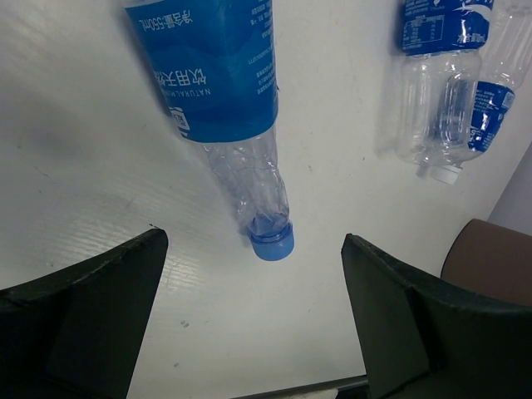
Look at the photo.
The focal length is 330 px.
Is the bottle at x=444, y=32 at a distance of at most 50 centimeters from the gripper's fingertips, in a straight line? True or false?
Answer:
True
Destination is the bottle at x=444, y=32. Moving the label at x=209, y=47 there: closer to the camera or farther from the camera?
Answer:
Farther
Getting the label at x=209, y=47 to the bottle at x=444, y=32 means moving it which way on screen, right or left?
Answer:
Right
